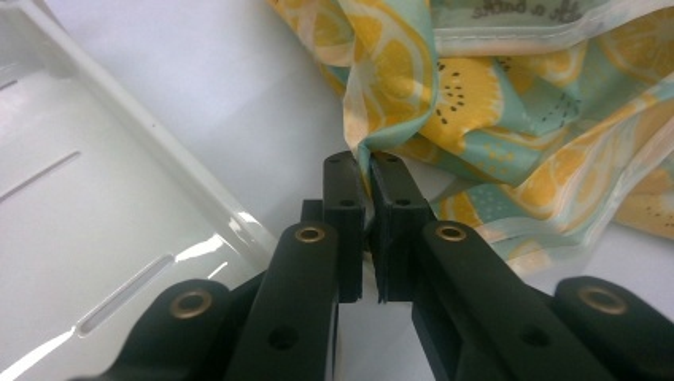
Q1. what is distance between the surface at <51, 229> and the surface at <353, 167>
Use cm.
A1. 11.7cm

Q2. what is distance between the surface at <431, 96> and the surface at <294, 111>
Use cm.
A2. 7.9cm

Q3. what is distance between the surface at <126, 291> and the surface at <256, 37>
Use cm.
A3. 13.6cm

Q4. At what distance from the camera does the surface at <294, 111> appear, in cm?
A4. 16.2cm

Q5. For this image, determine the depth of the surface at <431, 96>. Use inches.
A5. 3.9in

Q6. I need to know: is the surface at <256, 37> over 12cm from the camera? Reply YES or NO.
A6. YES

